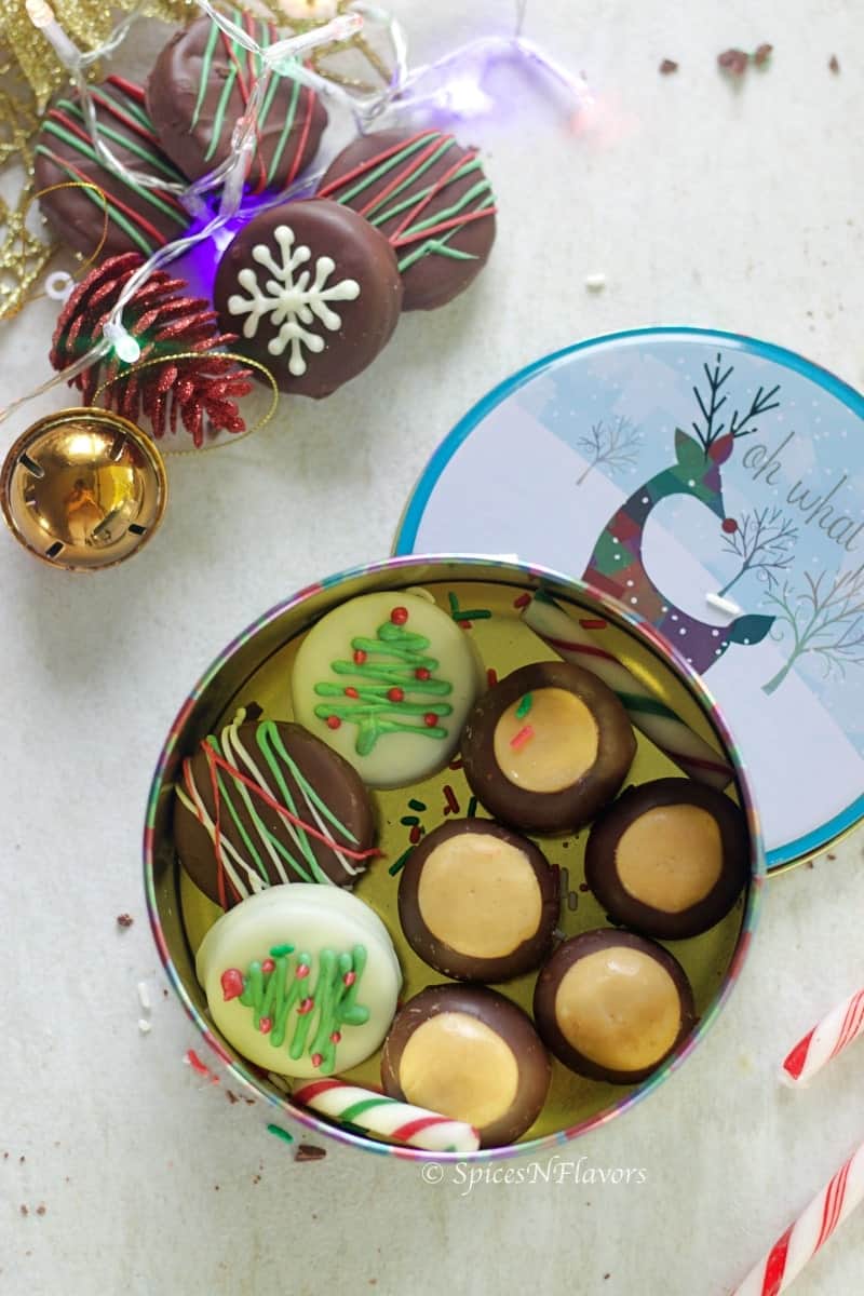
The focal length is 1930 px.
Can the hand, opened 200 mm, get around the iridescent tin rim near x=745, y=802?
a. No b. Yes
b.
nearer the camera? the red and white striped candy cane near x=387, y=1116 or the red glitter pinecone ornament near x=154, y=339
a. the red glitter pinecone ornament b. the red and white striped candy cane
b.
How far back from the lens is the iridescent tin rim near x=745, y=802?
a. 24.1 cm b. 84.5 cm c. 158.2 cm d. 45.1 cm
d.
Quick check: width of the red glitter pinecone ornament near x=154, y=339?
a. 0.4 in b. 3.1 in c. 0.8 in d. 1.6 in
d.
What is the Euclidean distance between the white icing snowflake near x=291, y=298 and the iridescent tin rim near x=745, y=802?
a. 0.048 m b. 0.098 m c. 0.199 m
c.
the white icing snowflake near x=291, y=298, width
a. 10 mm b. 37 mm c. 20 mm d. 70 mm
b.
